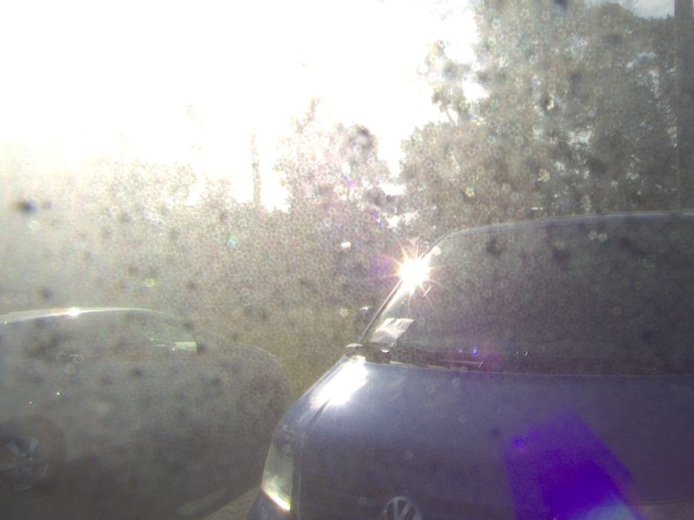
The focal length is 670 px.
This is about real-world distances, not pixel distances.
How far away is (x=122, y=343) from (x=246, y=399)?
1527 millimetres

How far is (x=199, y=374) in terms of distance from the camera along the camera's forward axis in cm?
704

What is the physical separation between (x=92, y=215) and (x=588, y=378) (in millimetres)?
37271

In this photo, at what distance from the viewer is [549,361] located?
2.34m

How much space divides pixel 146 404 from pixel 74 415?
0.67 meters

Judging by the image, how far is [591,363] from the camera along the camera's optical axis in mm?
2363

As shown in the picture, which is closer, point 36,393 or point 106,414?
point 36,393

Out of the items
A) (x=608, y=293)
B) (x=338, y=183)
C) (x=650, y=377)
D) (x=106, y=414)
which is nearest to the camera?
(x=650, y=377)

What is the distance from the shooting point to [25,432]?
225 inches

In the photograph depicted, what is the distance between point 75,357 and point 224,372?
1.53 meters

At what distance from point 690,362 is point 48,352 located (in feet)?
17.5

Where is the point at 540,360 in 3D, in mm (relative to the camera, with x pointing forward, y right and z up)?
(2376, 711, -351)

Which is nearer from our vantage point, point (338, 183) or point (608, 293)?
point (608, 293)

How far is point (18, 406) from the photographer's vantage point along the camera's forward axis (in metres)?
5.70

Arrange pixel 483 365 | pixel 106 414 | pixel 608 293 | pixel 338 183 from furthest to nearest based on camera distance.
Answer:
1. pixel 338 183
2. pixel 106 414
3. pixel 608 293
4. pixel 483 365

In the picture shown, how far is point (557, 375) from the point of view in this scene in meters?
2.34

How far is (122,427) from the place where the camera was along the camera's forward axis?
638 centimetres

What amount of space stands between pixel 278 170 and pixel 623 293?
6239cm

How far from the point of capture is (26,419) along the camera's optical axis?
6005mm

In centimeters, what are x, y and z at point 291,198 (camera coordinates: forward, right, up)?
(6798, -513, 571)

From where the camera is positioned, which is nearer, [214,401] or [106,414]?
[106,414]

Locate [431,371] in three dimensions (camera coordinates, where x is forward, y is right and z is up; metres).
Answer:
(2.60, 0.33, -0.42)

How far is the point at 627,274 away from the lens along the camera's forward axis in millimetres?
5219
